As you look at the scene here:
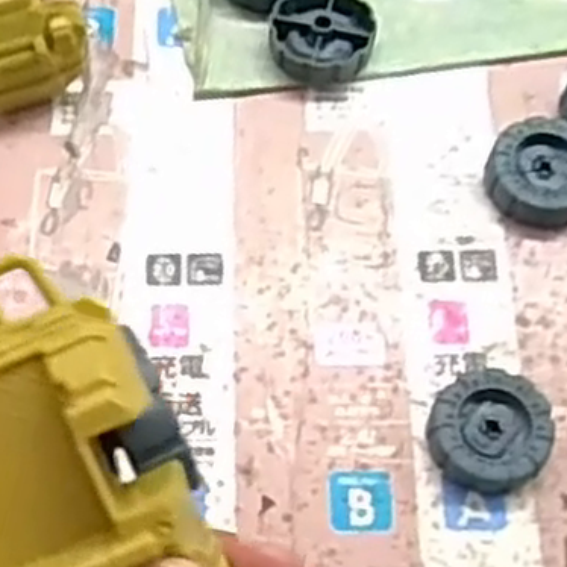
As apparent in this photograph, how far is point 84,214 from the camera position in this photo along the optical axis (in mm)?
397

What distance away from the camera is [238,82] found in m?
0.419

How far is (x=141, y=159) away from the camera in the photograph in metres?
0.410

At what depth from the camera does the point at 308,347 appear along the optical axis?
37.6 cm

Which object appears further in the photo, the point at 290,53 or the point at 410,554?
the point at 290,53

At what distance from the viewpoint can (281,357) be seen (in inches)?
14.70

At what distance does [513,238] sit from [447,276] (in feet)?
0.092

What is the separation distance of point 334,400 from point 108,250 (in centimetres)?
9.7

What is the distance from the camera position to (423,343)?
378mm

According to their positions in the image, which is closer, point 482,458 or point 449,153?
point 482,458

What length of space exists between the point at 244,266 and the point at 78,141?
81 mm

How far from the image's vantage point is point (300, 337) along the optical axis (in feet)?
1.238

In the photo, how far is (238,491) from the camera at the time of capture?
0.351 m

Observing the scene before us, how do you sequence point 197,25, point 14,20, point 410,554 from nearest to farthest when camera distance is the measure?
point 410,554 → point 14,20 → point 197,25

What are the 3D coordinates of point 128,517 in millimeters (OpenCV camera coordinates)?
(-27, 41, 191)

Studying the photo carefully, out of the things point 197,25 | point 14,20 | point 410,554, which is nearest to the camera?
point 410,554

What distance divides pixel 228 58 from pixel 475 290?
12.9cm

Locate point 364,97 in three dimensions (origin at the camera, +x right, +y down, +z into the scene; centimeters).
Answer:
(3.0, -7.0, 42.2)

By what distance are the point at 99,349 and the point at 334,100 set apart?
0.802 ft

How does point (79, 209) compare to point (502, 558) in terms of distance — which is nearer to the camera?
point (502, 558)

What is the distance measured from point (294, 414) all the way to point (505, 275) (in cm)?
9.0

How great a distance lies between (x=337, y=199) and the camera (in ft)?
1.322

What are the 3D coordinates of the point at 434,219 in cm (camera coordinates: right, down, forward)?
(5.4, -2.3, 40.0)
